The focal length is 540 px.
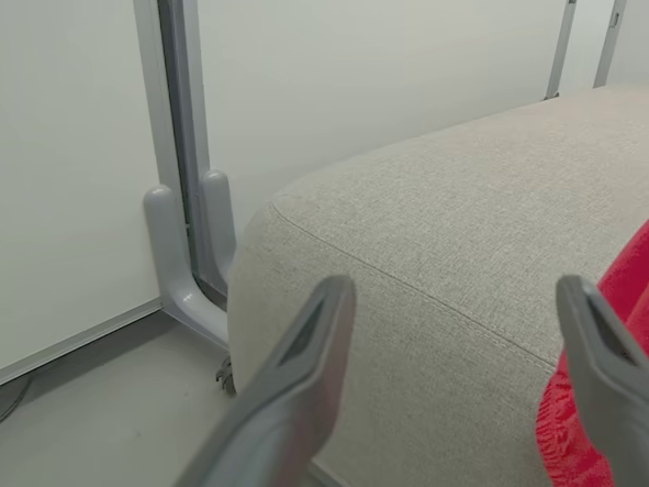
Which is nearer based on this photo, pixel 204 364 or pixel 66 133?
pixel 66 133

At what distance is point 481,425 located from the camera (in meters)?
0.340

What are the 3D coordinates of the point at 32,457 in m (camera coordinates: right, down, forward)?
(-0.324, 0.245, 0.700)

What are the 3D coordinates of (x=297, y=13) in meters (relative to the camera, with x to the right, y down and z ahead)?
(-0.035, -0.325, 0.797)

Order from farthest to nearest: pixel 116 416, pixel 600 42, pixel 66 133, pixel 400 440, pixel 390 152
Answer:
pixel 600 42 → pixel 116 416 → pixel 66 133 → pixel 390 152 → pixel 400 440

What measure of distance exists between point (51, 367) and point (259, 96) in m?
0.466

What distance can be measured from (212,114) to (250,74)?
78 millimetres

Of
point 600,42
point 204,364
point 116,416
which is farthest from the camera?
point 600,42

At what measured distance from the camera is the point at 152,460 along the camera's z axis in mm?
687

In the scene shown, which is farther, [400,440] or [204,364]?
[204,364]

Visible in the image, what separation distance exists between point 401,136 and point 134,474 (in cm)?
71.3

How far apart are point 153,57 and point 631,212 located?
0.565 metres

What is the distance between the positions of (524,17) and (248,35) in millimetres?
742

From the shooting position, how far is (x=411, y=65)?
100.4 centimetres

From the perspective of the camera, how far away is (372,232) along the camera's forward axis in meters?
0.444

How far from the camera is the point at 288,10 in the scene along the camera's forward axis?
78.7cm

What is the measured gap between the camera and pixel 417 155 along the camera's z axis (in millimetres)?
560

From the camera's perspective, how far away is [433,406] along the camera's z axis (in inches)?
14.53

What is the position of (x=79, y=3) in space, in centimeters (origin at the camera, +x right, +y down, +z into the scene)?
(-24.2, -24.4, 62.3)

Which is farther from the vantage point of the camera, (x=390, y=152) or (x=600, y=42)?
(x=600, y=42)

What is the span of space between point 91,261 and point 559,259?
581 millimetres

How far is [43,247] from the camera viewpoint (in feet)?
2.289

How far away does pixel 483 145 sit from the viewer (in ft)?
1.901
